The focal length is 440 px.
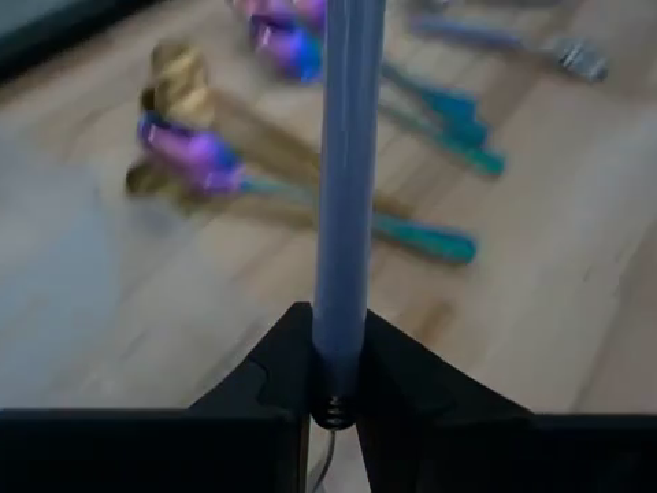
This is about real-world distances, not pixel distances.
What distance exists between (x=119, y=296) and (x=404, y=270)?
0.15 meters

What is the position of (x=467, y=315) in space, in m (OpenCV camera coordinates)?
(0.075, 0.038, 0.247)

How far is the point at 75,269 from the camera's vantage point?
8.83 inches

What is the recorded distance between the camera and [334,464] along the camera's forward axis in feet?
0.65

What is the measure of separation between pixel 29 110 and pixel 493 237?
306 mm

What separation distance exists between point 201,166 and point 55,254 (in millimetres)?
92

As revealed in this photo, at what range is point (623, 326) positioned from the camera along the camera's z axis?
257mm

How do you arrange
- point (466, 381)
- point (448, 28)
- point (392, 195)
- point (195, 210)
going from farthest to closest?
1. point (448, 28)
2. point (392, 195)
3. point (195, 210)
4. point (466, 381)

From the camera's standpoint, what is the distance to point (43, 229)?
0.764 ft

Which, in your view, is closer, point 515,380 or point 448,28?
point 515,380

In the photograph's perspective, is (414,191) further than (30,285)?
Yes

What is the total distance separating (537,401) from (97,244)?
0.798 feet

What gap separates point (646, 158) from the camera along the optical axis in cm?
33.2

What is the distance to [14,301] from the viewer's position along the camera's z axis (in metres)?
0.21

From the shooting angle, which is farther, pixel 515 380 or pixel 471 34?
pixel 471 34

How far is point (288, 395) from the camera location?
62mm

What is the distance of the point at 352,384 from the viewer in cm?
8.3

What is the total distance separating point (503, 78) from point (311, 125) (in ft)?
0.54

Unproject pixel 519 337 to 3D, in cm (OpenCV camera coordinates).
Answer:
(10.2, 4.9, 24.5)

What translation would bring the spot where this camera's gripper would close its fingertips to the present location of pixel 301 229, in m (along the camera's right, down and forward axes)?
(-0.017, -0.030, 0.149)

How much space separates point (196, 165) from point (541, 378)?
216mm

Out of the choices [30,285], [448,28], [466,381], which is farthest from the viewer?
[448,28]

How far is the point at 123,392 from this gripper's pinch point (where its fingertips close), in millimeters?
138

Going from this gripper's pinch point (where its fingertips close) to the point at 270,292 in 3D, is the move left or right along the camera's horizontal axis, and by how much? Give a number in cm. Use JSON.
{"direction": "left", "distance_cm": 3.3}

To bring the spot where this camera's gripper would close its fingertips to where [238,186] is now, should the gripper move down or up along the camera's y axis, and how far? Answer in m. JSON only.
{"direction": "up", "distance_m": 0.055}

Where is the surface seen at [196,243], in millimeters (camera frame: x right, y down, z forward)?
(-74, -2, 244)

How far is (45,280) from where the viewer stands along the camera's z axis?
0.22 m
